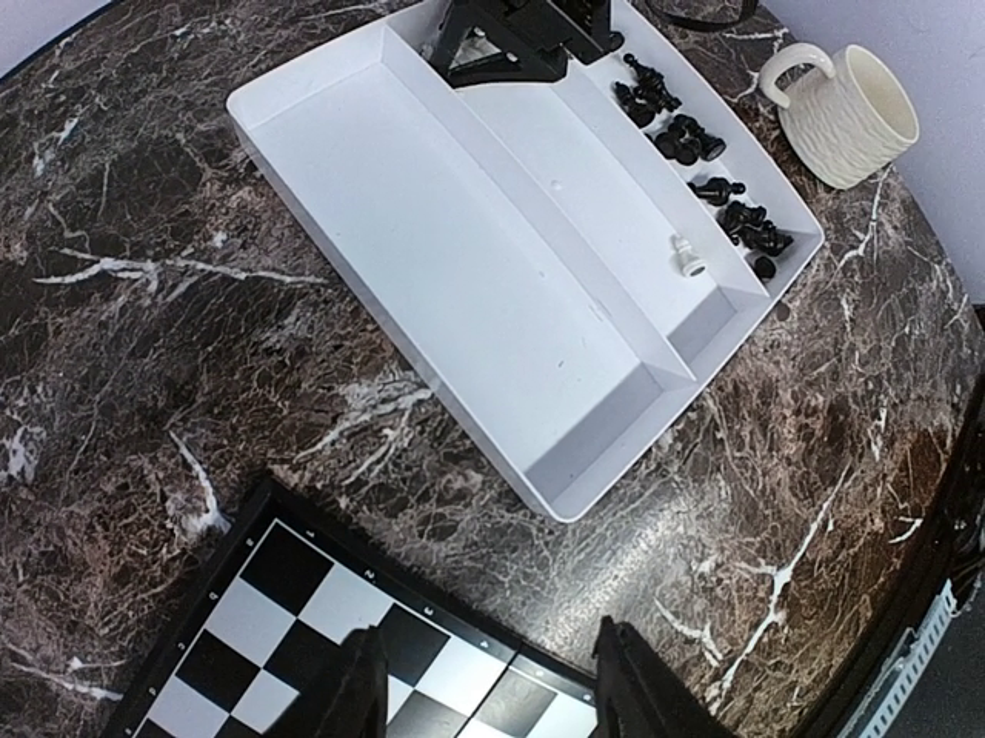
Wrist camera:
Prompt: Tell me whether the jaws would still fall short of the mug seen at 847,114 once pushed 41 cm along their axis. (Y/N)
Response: N

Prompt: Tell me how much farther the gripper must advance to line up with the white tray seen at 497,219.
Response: 22.3 cm along the approach axis.

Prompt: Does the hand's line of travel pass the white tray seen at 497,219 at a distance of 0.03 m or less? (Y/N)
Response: N

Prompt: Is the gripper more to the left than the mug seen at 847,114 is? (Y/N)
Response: Y

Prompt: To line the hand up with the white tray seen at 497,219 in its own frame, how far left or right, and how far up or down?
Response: Shift 0.6 cm to the right and 4.9 cm up.

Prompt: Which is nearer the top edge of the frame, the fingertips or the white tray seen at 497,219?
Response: The white tray seen at 497,219 is closer to the top edge than the fingertips.

